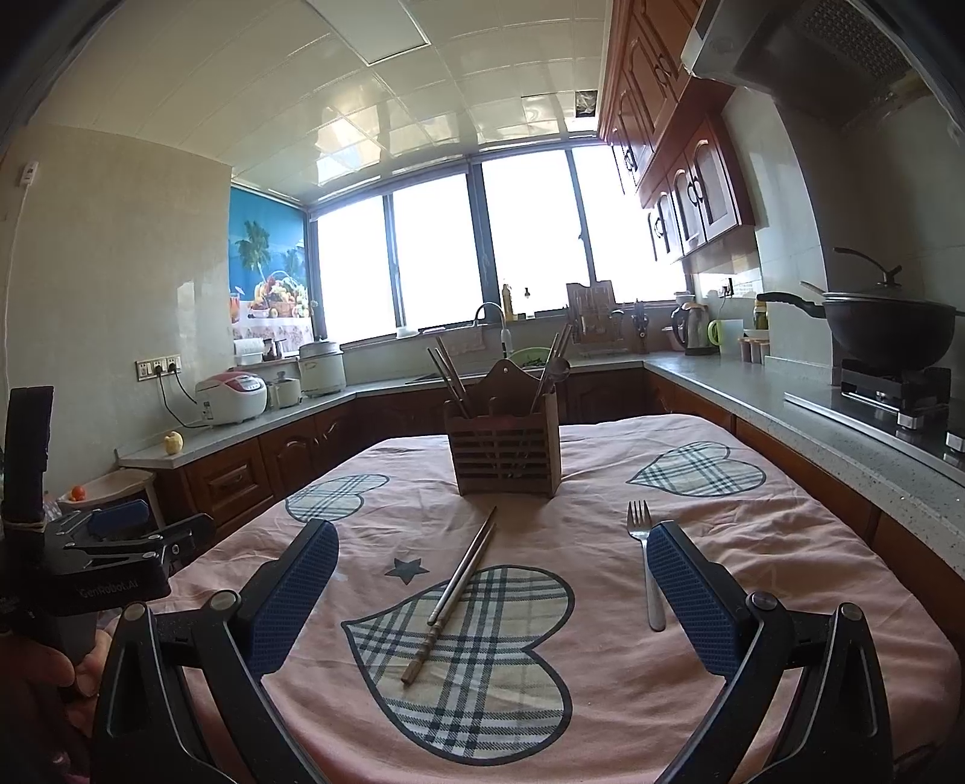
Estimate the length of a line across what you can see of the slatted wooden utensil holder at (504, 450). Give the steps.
Real size ~ 18.9 cm
Edge pixels: (498, 361), (504, 491)
Size in the image = sqrt((504 - 498)**2 + (491 - 361)**2) = 130 px
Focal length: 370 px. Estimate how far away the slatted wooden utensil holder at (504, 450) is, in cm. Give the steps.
Distance = focal length * real size / size in the image = 370 * 18.9 / 130 = 53.8 cm
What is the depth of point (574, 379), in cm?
170.6
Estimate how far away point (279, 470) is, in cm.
130.3
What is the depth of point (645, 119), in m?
1.137
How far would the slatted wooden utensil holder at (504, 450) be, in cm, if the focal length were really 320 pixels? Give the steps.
Distance = focal length * real size / size in the image = 320 * 18.9 / 130 = 46.5 cm
